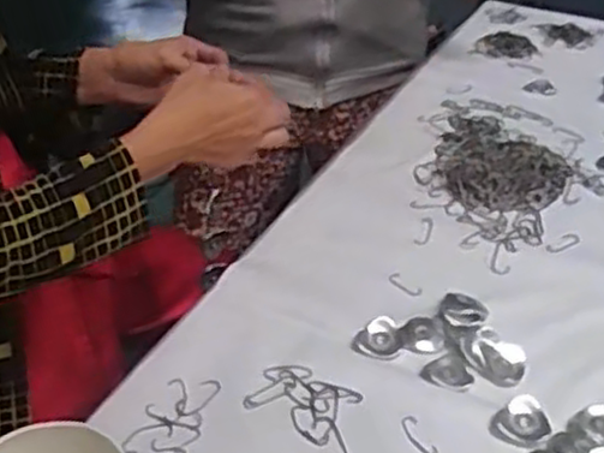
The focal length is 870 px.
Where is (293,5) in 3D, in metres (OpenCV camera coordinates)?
(-0.015, -0.289, 1.143)

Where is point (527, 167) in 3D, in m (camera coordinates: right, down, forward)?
(0.219, -0.058, 0.889)

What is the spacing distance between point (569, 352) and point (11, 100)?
531 millimetres

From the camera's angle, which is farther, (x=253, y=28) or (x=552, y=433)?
(x=253, y=28)

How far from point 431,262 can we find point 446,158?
0.17m

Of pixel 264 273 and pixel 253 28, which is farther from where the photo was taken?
pixel 253 28

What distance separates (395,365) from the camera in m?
0.67

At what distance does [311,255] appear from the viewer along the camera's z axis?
2.520 feet

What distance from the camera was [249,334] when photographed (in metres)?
0.69

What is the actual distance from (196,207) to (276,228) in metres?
0.45

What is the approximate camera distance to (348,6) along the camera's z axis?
1.16m

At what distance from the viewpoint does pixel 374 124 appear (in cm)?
97.8

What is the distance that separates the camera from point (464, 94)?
1.03 meters

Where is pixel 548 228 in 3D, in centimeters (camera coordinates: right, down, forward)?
(22.1, 0.2, 82.2)

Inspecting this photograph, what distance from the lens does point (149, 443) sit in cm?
59.4

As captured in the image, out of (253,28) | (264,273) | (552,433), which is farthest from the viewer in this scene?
(253,28)

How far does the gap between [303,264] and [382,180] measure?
163mm

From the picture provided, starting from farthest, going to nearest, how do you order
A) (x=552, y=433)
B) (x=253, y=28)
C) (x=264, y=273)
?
1. (x=253, y=28)
2. (x=264, y=273)
3. (x=552, y=433)

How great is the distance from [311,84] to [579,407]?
2.210ft

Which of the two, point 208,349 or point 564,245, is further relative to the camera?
point 564,245

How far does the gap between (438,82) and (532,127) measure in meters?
0.13

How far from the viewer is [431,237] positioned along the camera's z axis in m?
0.81

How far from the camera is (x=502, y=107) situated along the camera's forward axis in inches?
39.83
